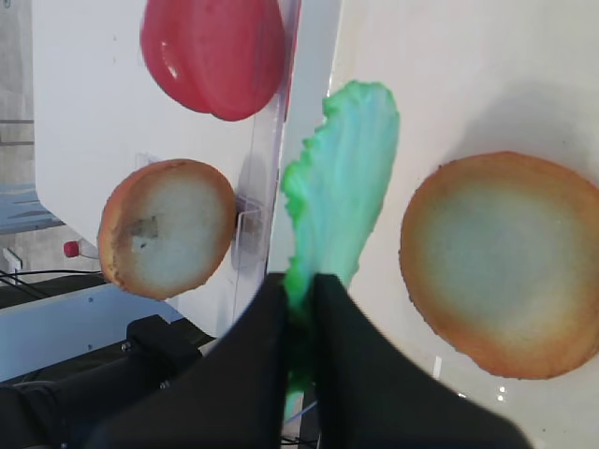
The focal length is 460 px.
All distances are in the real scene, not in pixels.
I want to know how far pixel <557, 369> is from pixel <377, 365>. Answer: 14.8 centimetres
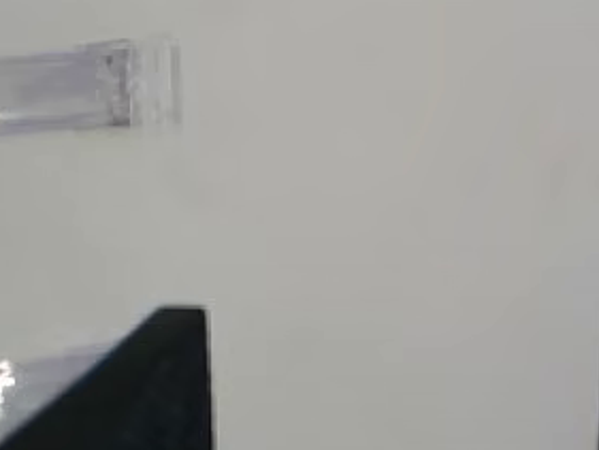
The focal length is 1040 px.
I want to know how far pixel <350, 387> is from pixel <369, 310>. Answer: 2.7 centimetres
